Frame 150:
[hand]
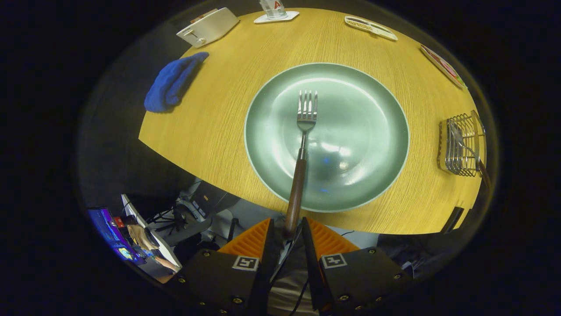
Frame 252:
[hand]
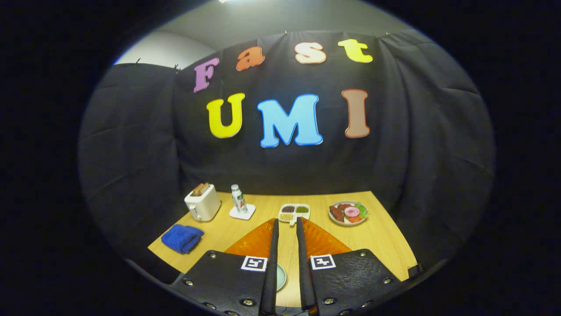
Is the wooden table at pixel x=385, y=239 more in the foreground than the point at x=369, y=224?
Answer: yes
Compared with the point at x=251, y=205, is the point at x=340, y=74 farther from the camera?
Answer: no
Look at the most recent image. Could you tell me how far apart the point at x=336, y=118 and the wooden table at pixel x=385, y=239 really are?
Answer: about 69.9 centimeters
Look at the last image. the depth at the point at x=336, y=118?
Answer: about 68.0 centimeters
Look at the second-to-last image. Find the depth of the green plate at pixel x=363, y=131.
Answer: about 17.4 centimeters
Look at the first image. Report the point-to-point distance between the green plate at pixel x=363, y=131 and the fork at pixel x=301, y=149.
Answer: about 9.4 centimeters
